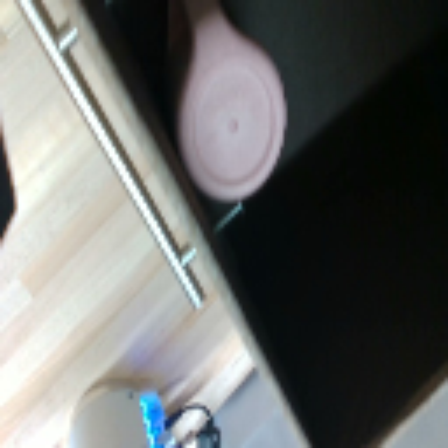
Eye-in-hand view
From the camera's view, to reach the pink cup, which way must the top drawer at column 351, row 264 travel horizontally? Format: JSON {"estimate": "left"}
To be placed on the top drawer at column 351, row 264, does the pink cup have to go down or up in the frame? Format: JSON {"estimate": "down"}
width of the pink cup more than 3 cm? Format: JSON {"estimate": true}
